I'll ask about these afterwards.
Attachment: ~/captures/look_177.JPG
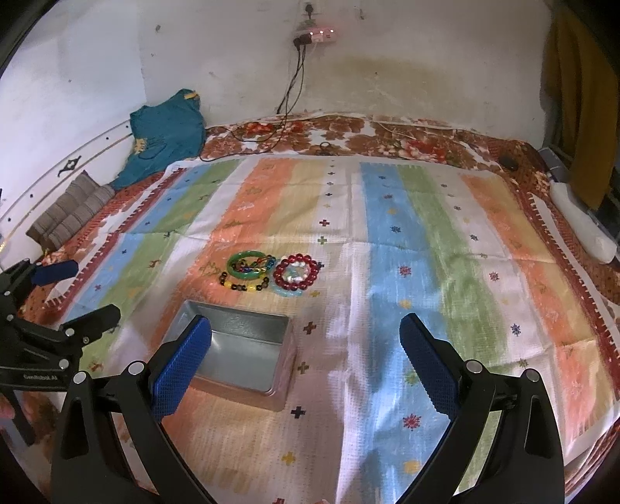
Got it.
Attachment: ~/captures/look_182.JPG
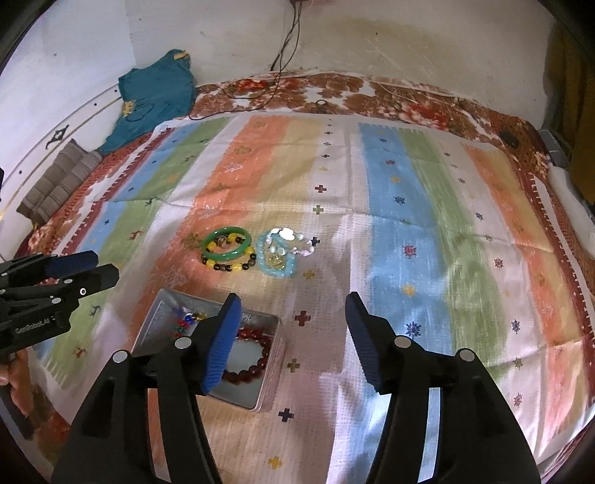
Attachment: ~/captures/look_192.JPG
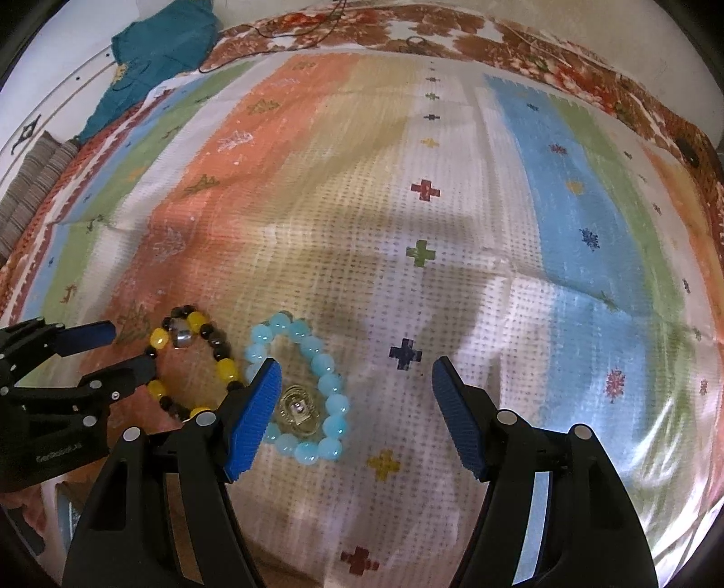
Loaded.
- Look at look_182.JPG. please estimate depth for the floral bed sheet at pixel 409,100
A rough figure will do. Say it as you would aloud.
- Twenty-five inches.
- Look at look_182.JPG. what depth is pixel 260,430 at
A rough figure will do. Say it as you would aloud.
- Seven inches.
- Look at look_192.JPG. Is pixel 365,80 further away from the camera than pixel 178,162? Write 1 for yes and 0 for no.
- 1
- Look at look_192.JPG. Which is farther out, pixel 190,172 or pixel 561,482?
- Pixel 190,172.
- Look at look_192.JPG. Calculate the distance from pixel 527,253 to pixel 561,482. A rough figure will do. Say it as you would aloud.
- Six inches.
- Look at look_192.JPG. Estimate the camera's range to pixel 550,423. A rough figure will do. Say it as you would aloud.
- Four inches.
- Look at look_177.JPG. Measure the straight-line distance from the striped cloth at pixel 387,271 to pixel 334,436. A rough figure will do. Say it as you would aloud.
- Ten inches.
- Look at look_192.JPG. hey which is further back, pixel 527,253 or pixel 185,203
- Pixel 185,203.
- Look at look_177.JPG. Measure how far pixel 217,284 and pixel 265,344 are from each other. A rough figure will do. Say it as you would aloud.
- Six inches.
